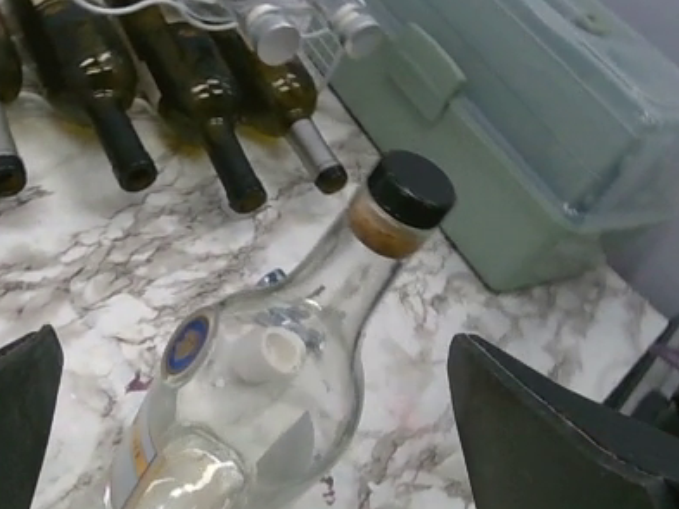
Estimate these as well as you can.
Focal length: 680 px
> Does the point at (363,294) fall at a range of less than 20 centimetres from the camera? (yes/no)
no
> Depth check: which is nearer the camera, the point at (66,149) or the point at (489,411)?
point at (489,411)
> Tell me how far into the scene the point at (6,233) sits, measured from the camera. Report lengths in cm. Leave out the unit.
44.0
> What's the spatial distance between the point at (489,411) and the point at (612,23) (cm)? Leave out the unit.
66.6
